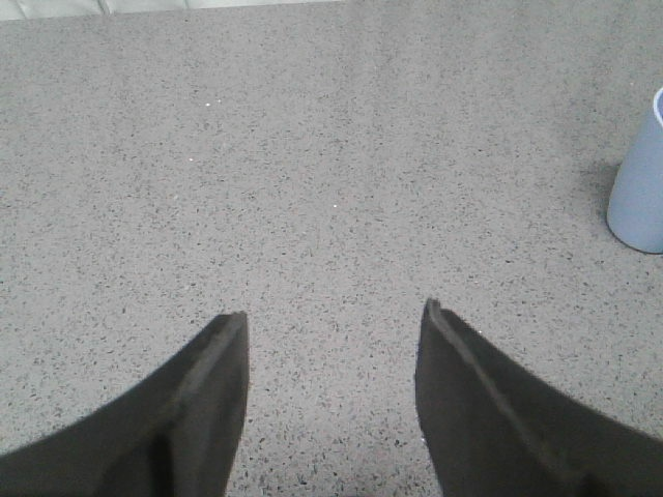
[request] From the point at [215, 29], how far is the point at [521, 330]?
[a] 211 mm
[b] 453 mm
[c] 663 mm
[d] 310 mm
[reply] b
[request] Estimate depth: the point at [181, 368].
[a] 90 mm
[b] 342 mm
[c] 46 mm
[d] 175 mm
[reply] a
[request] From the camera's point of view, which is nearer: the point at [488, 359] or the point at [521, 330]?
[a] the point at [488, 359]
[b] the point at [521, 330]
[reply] a
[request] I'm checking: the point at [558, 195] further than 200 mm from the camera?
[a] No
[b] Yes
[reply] b
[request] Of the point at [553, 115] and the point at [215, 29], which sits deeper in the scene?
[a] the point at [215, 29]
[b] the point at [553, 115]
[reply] a
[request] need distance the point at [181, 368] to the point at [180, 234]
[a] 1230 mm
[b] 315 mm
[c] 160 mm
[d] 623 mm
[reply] b
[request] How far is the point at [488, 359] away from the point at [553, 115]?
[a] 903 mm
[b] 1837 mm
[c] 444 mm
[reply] c
